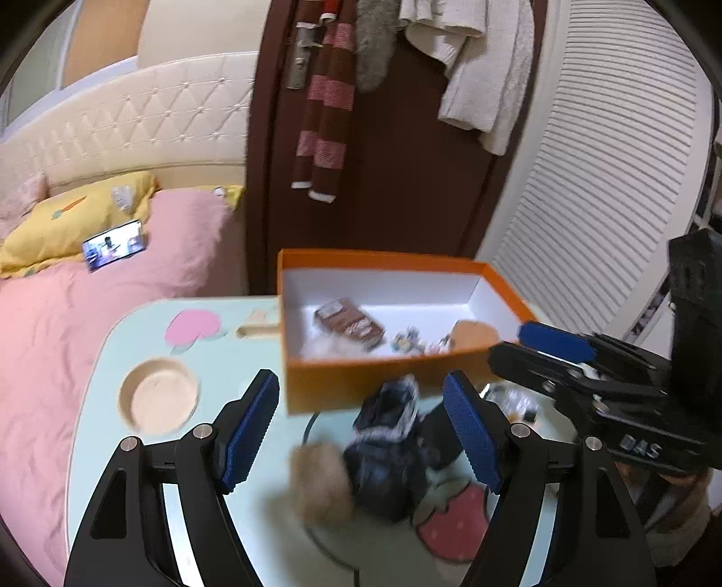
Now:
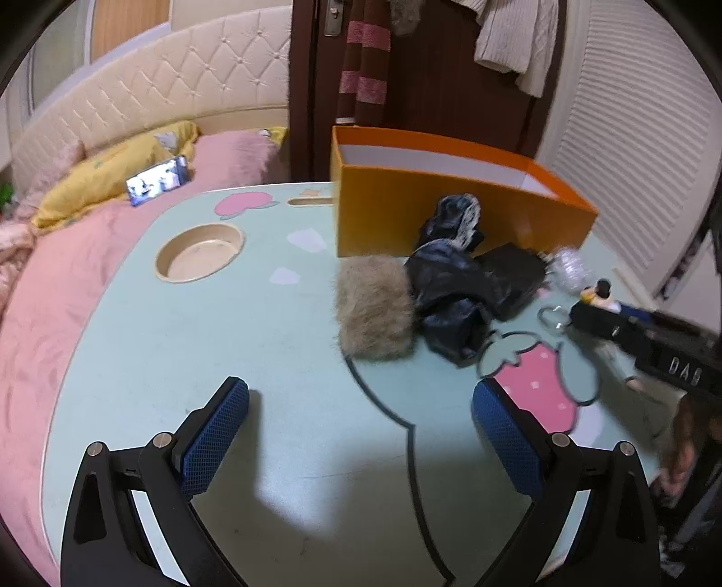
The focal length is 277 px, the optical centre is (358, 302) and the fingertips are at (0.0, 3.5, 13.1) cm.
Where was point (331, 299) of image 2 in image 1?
[285, 477]
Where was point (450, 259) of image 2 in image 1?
[387, 453]
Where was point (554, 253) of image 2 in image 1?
[498, 382]
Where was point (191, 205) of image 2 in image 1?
[144, 317]
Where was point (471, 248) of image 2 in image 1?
[409, 435]
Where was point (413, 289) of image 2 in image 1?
[353, 485]
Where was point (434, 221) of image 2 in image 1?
[376, 407]
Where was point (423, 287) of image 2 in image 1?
[362, 482]
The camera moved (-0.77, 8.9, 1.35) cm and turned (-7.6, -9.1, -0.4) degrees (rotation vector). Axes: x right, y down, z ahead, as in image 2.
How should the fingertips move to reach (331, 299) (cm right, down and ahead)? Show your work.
Match in image 1: (285, 477)
Lens distortion: too large to triangulate
Depth: about 16.2 cm
Right of the camera = (x - centre x) * depth / focal length = (331 - 358) * 16.2 / 277 = -1.6 cm
Down from the camera = (y - centre y) * depth / focal length = (299 - 302) * 16.2 / 277 = -0.2 cm
From the fingertips = (right, down, depth) - fingertips = (-1.6, -0.2, 16.2) - (0.0, 3.5, 13.1) = (-1.6, -3.7, 3.1) cm
Between the fingers? no
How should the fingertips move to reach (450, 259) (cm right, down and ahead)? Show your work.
Match in image 1: (387, 453)
Lens distortion: too large to triangulate
Depth: about 13.3 cm
Right of the camera: about 4.6 cm
Down from the camera: about -2.1 cm
From the fingertips = (right, down, depth) - fingertips = (4.6, -2.1, 13.3) - (0.0, 3.5, 13.1) = (4.6, -5.6, 0.2) cm
Between the fingers? no
